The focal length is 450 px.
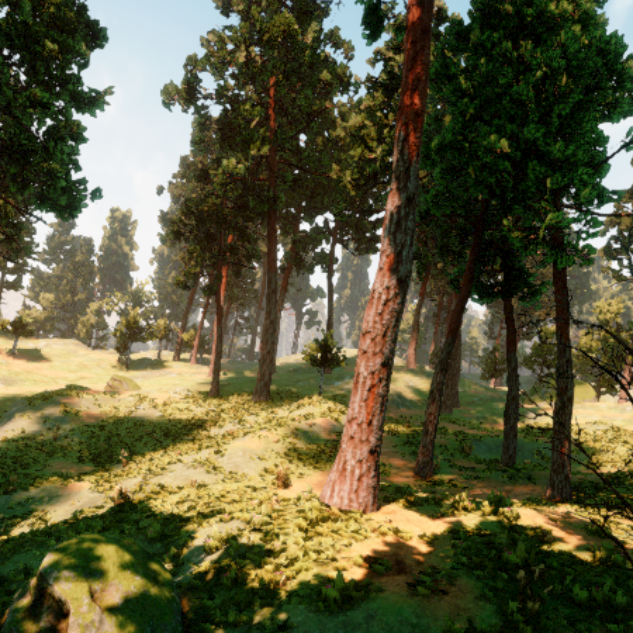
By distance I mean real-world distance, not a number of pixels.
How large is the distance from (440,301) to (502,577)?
60.9 m

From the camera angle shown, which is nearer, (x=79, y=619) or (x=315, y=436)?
(x=79, y=619)

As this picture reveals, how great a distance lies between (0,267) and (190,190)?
2936 cm

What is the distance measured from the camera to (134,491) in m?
16.5

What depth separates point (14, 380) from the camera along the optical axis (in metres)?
40.4

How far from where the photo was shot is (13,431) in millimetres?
27568

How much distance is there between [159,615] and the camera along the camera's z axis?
7.40m

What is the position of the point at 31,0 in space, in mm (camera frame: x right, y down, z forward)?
(-13694, -15075, 22121)

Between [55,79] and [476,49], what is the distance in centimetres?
1913

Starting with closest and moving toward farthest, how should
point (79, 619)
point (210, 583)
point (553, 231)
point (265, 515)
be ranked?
point (79, 619) → point (210, 583) → point (265, 515) → point (553, 231)

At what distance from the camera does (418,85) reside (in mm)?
13836

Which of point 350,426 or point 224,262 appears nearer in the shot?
point 350,426

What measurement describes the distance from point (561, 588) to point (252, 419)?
20577mm

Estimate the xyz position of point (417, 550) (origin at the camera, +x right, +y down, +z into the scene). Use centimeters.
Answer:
(233, 546, 1023)

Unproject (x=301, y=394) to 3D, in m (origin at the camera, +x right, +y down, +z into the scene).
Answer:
(-1.33, 6.96, 39.18)

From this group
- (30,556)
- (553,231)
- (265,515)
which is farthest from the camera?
(553,231)

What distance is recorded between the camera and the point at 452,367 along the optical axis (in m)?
39.8

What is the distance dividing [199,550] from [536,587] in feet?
25.6

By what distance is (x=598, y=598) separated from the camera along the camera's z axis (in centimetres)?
826

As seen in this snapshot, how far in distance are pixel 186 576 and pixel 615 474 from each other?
18.4 metres

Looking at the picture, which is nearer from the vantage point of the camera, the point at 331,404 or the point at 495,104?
the point at 495,104

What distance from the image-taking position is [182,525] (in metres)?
12.9

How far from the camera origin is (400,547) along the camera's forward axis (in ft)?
33.9
